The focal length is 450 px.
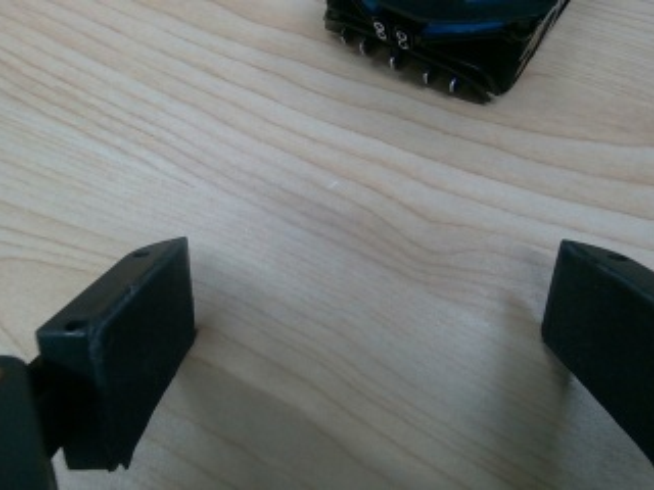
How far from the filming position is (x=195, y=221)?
11.5cm

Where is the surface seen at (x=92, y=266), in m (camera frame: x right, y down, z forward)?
(-0.058, 0.005, 0.110)

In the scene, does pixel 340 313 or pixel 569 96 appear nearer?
pixel 340 313

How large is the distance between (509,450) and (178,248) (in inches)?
3.06

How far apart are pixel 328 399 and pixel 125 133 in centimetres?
9.5

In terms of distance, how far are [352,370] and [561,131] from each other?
0.093 meters

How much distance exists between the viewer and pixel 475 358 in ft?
0.324

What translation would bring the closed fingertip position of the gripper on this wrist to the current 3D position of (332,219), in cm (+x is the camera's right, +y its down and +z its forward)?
(-0.7, -1.3, 0.3)

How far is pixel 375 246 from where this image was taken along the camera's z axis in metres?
0.112

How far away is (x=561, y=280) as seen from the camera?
0.085 metres

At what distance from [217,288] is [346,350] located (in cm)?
3.4

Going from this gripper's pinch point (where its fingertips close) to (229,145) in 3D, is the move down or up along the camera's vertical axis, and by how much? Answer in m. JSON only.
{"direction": "up", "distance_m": 0.035}

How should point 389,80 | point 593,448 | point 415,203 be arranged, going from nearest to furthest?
point 593,448, point 415,203, point 389,80

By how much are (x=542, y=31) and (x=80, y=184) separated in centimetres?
13.8

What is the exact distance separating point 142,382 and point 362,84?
10.7 cm

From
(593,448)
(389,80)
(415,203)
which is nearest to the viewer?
(593,448)

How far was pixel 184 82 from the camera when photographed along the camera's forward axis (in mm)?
139

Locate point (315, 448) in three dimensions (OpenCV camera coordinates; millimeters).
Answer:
(-2, 42, 91)

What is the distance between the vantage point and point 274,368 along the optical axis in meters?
0.098

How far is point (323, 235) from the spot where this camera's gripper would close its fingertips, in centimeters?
1.3

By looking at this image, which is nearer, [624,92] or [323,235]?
[323,235]

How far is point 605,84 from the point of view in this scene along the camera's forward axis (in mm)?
138

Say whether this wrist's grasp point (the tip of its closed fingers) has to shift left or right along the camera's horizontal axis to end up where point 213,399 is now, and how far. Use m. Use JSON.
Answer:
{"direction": "left", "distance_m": 0.032}

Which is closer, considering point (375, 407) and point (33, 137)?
point (375, 407)

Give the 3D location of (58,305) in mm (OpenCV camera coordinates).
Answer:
(-64, 14, 105)

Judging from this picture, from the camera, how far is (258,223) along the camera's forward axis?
115 millimetres

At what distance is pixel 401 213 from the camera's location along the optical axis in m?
0.116
